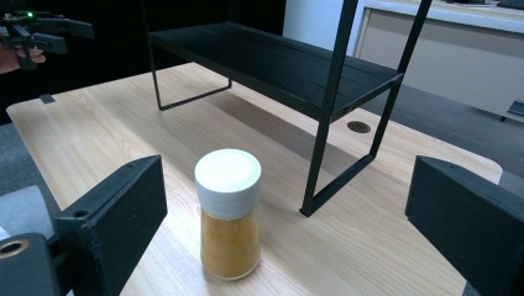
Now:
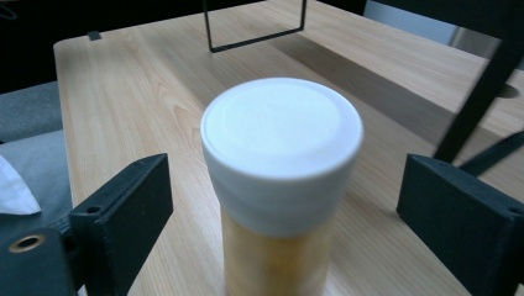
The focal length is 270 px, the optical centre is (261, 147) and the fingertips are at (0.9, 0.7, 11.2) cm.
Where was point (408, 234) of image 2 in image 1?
[306, 223]
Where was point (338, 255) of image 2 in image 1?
[266, 241]
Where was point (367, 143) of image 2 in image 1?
[282, 171]
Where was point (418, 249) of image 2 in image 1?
[314, 229]
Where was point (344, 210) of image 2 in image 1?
[270, 214]
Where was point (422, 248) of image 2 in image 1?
[313, 229]
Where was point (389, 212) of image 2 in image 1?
[296, 212]
